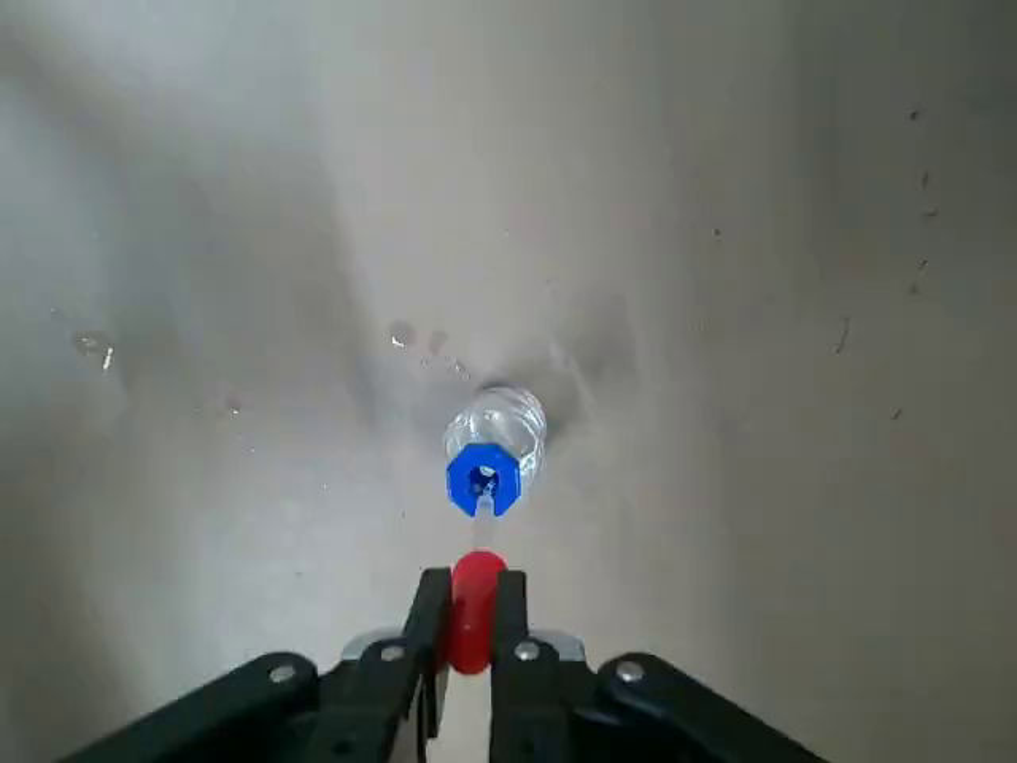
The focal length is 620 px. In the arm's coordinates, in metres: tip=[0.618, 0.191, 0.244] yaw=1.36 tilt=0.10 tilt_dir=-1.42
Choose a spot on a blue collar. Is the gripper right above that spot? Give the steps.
Blue collar: pixel (485, 472)
Where the gripper would land: (524, 443)
Gap right in the picture ≈ -0.017 m
Gap up in the picture ≈ -0.010 m
Picture right, in the arm's axes = (cos(yaw), sin(yaw)) = (cos(1.36), sin(1.36)) = (0.209, 0.978)
Picture up, in the arm's axes = (-sin(yaw), cos(yaw)) = (-0.978, 0.209)
Move = gap right * picture right + gap up * picture up = -0.017 * (0.209, 0.978) + (-0.010) * (-0.978, 0.209) = (0.006, -0.019) m
New position = tip + move = (0.618, 0.191) + (0.006, -0.019) = (0.624, 0.172) m
Distance to move = sqrt(0.006^2 + (-0.019)^2) = 0.01992 m
Lined up (within 0.02 m)? 0.01992 < 0.02, so yes
